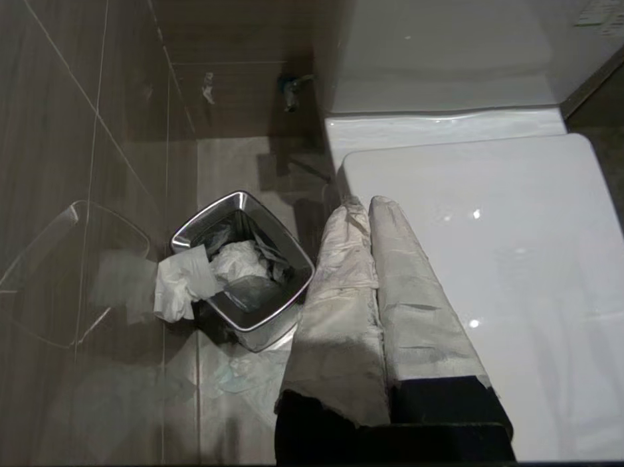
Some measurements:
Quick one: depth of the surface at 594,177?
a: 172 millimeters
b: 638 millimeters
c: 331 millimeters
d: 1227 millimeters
b
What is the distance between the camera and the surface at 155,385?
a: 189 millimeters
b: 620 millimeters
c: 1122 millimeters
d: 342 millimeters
b
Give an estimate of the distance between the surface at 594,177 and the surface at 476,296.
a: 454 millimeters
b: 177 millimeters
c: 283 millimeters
c
